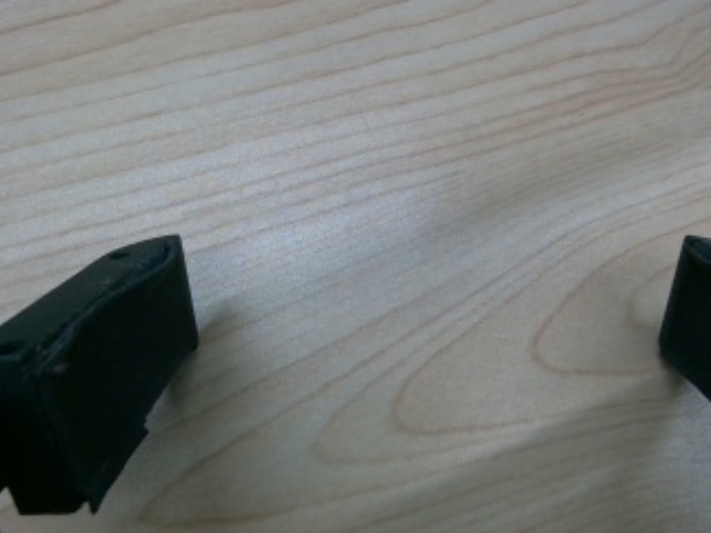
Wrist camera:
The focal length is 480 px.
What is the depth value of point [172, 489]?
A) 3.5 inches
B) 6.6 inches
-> A) 3.5 inches
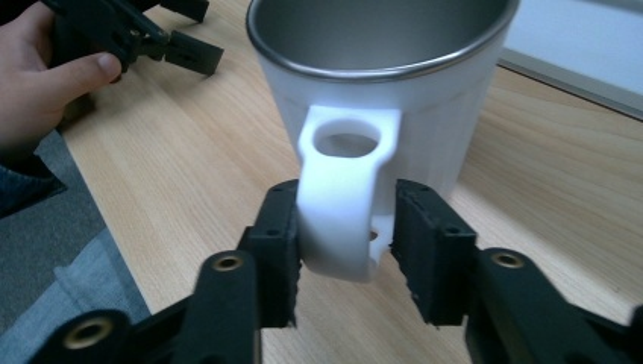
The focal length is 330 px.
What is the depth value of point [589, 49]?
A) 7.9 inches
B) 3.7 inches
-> A) 7.9 inches
